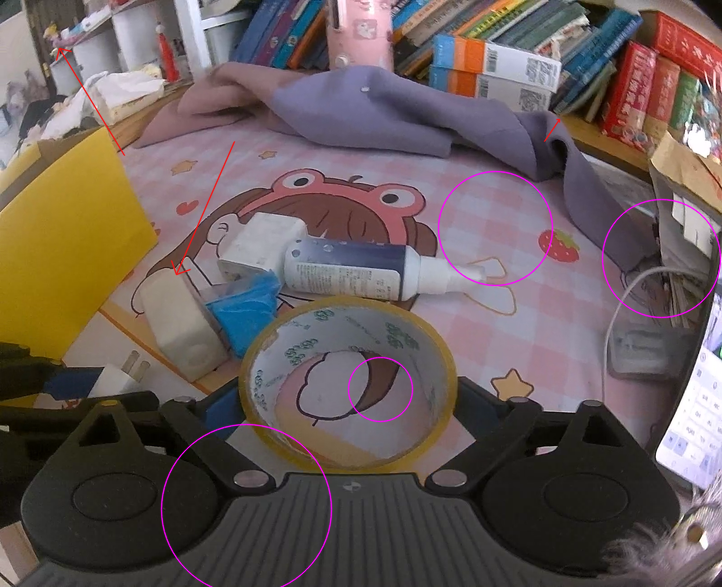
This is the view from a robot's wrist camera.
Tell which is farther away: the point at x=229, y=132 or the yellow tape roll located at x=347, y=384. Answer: the point at x=229, y=132
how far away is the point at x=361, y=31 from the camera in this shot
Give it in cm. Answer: about 30.1 cm
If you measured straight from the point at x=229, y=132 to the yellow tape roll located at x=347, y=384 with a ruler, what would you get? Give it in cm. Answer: about 38.6 cm
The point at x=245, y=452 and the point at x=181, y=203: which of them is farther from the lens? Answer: the point at x=181, y=203
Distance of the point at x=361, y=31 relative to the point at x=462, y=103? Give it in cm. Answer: about 15.6 cm
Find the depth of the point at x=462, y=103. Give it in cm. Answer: about 27.9 cm
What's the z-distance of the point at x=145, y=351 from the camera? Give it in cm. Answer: about 19.0 cm
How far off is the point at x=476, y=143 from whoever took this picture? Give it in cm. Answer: about 28.8 cm
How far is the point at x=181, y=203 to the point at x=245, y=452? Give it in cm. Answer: about 25.1 cm
